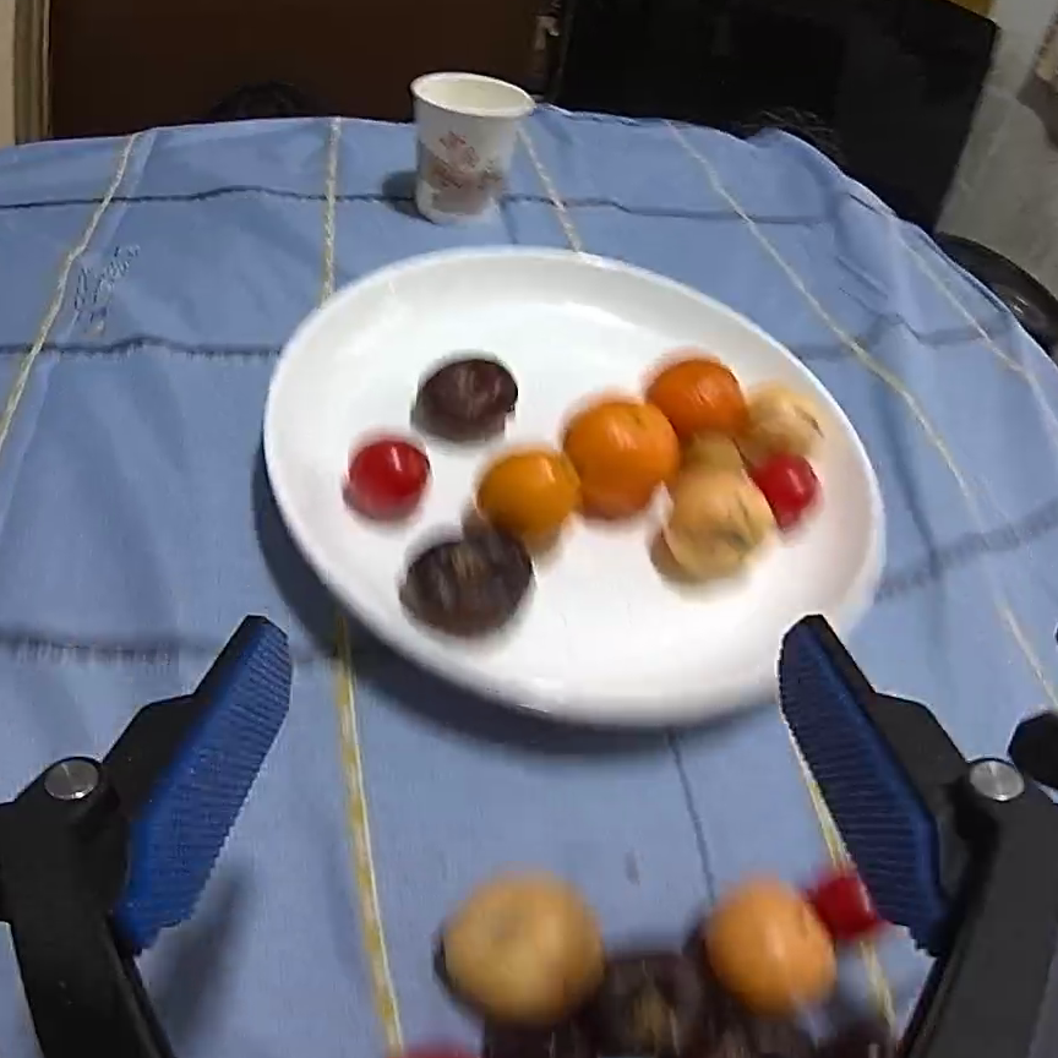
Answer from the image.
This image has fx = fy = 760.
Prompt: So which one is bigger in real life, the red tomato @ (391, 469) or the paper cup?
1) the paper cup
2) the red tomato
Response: 1

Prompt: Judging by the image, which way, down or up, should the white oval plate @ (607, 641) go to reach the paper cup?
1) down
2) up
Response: 2

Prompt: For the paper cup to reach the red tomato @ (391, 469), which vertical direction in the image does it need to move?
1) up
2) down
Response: 2

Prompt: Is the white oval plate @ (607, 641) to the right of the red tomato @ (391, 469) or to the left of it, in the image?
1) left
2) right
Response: 2

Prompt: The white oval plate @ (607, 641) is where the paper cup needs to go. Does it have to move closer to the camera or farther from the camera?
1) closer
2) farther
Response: 1

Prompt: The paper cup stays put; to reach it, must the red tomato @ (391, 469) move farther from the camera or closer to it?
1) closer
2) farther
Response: 2

